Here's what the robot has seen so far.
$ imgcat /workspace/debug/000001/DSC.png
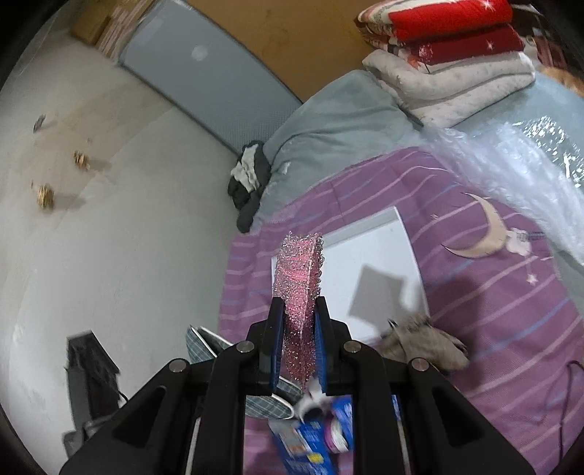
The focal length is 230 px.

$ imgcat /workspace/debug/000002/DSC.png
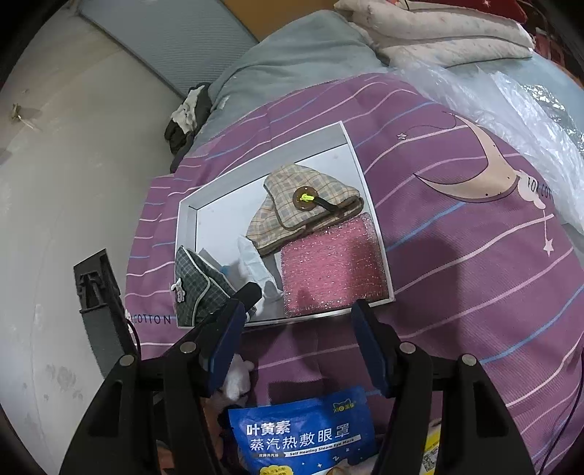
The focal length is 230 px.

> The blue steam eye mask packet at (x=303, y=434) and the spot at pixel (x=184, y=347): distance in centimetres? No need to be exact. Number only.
10
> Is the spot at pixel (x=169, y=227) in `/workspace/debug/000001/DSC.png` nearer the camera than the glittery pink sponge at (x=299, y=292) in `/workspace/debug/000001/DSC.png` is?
no
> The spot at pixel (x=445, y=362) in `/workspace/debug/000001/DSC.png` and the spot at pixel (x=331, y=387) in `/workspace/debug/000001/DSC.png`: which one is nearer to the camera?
spot at pixel (x=331, y=387) in `/workspace/debug/000001/DSC.png`
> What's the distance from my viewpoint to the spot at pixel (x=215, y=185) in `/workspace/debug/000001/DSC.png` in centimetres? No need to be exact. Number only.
89
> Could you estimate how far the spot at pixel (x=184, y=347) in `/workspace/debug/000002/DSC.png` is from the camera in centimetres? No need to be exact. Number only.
7
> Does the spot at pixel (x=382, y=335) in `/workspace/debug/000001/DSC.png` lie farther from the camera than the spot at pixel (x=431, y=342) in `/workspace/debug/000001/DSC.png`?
yes
